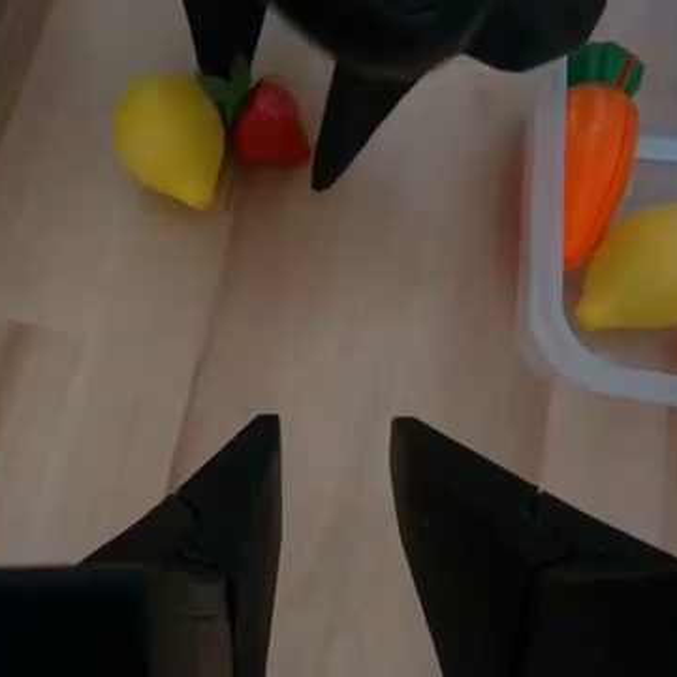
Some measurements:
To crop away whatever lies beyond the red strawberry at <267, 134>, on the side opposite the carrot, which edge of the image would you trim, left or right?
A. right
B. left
B

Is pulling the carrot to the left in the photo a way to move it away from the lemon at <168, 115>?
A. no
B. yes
A

